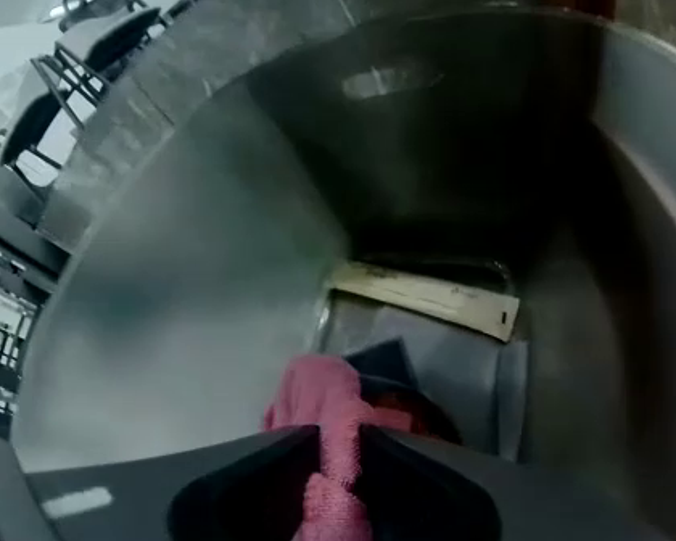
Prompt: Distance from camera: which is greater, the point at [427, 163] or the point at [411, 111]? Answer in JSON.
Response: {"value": "point at [427, 163]"}

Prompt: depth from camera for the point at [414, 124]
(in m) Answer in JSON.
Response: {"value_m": 0.190}

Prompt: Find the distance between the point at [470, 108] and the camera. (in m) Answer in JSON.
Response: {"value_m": 0.165}

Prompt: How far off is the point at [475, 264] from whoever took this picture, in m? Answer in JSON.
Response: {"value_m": 0.287}

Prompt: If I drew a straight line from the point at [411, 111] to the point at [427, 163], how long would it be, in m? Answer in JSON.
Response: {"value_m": 0.050}

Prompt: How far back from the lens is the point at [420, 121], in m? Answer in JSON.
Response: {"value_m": 0.187}

